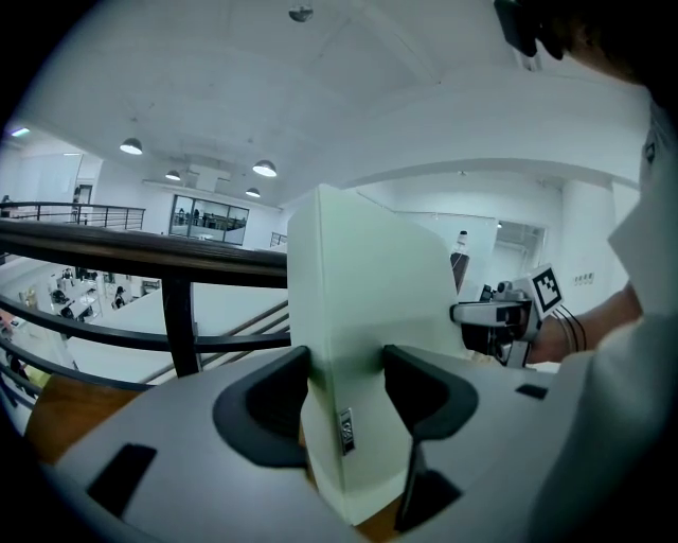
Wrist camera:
<question>depth from camera for the spot at pixel [280, 156]</question>
<answer>13.0 feet</answer>
<question>Quick one: depth of the spot at pixel [228, 156]?</question>
<answer>12.8 feet</answer>
<question>Where along the depth axis is the spot at pixel [249, 300], counting from the camera?</question>
<answer>5.4 feet</answer>
<question>What depth does the camera see the spot at pixel [427, 150] at?</question>
<answer>4.6 feet</answer>
<question>I'd like the distance from the camera to the spot at pixel [417, 170].</question>
<answer>5.3 feet</answer>
<question>Which is nearer to us in this shot, the spot at pixel [255, 177] or the spot at pixel [284, 160]?</question>
<answer>The spot at pixel [284, 160]</answer>
<question>Find the real distance, not the image one, between the spot at pixel [417, 170] and the spot at pixel [427, 150].</question>
<answer>0.9 feet</answer>
